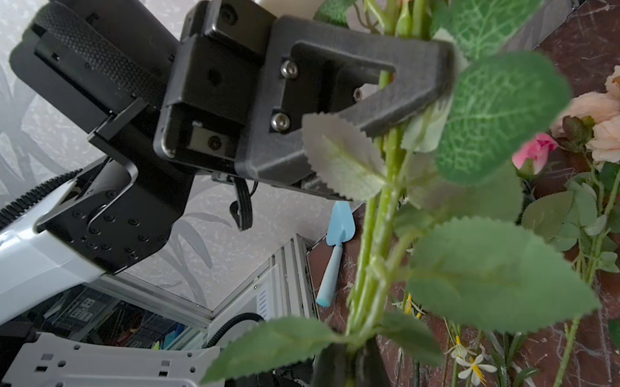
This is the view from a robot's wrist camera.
Who's closer to the camera, the surface at (x=334, y=334) or the surface at (x=310, y=63)?
the surface at (x=334, y=334)

The surface at (x=298, y=116) and the surface at (x=327, y=132): which one is nearer to the camera?
the surface at (x=327, y=132)

So how far is the surface at (x=308, y=268) from the surface at (x=79, y=47) (meters)?
0.555 m

Is the surface at (x=426, y=75) located more distant from the camera compared to the surface at (x=308, y=268)? (yes/no)
no

Give me the range from the camera to the surface at (x=79, y=47). [meters]
0.159 m

The surface at (x=298, y=116) to the surface at (x=310, y=63), how far (meters)?
0.023 m

